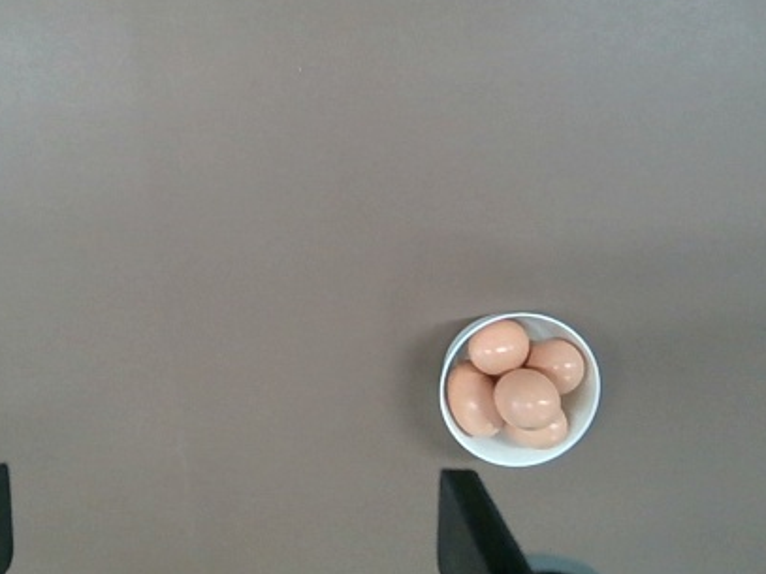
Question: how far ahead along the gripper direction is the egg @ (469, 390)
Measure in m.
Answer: 0.364 meters more.

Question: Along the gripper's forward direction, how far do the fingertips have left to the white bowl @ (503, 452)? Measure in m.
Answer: Close to 0.360 meters.

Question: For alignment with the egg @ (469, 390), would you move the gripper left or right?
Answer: I'd say right.

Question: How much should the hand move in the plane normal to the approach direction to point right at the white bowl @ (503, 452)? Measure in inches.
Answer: It's 7.1 inches right and 6.2 inches down in the gripper's frame.

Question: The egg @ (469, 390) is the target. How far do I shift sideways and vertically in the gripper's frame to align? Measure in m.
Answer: Aligning the claw with the egg @ (469, 390) in the gripper's own frame takes 0.155 meters right and 0.110 meters down.

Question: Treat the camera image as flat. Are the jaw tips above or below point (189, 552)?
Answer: The jaw tips appear above point (189, 552) in the camera image.

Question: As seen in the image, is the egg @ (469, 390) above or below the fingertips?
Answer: The egg @ (469, 390) appears above the fingertips in the image.

